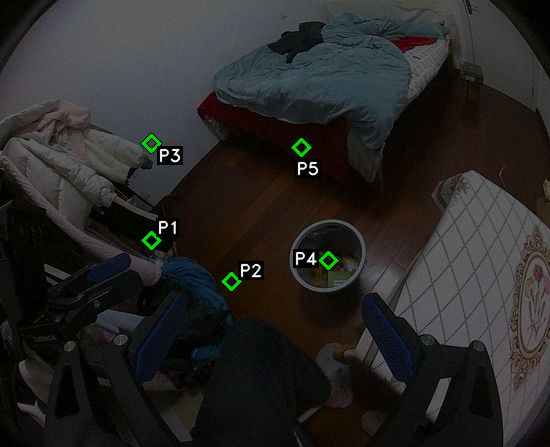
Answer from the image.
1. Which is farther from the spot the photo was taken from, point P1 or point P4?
point P1
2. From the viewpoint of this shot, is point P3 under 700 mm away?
No.
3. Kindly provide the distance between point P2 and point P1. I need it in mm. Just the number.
465
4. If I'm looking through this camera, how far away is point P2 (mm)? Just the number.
1090
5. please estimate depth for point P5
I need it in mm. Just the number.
1041
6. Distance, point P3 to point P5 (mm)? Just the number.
1257
